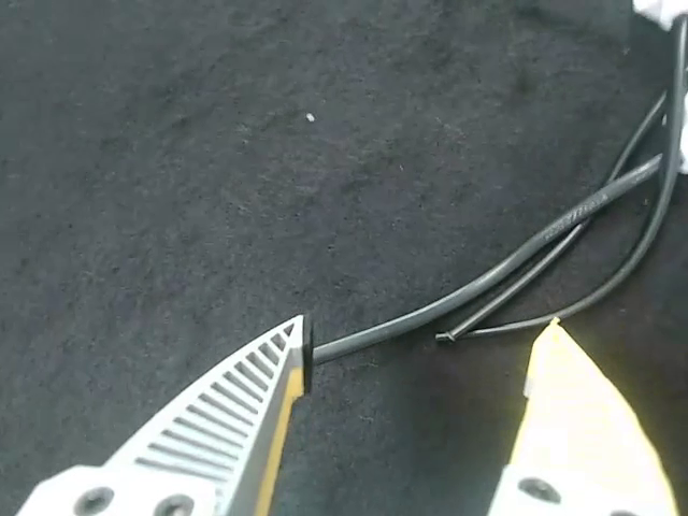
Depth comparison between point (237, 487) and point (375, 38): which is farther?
point (375, 38)
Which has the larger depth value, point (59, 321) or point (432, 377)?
point (59, 321)
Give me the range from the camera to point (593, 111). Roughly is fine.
154 mm
